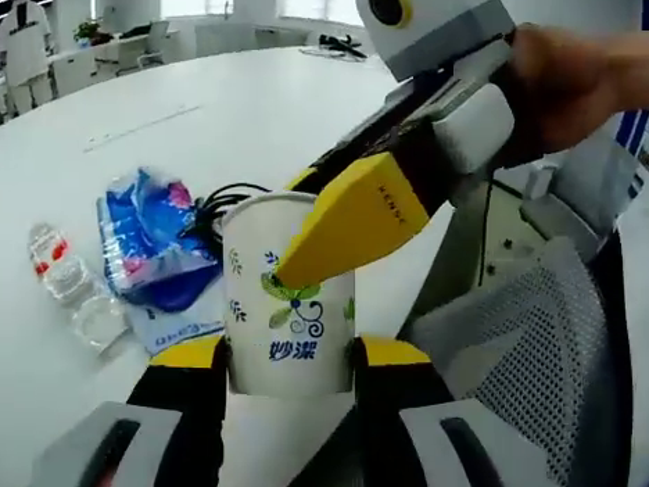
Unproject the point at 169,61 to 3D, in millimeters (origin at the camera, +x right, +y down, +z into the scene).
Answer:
(-1699, -2014, 2475)

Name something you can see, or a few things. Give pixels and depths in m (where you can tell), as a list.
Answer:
- white table (183, 143): 0.443 m
- blue packet (149, 247): 0.228 m
- grey mesh chair (530, 365)
- white paper cup (301, 337): 0.099 m
- water bottle (65, 289)

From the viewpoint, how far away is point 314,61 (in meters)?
1.127

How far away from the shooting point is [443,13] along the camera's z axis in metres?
0.091

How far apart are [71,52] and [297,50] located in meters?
2.768

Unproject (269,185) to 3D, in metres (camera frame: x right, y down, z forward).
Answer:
(-0.075, -0.080, 0.391)

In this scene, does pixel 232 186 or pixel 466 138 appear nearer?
pixel 466 138

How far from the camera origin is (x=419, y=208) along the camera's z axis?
0.084 m

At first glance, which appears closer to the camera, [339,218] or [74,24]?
[339,218]

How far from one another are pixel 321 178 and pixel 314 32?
2921 millimetres

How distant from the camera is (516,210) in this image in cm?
196.1

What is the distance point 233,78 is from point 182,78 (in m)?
0.177

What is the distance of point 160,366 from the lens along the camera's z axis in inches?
3.15

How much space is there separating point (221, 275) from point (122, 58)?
381.4 cm

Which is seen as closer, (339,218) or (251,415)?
(339,218)

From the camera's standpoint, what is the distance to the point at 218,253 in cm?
26.1

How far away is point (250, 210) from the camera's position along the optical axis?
11.4cm

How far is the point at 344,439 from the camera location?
0.184 metres
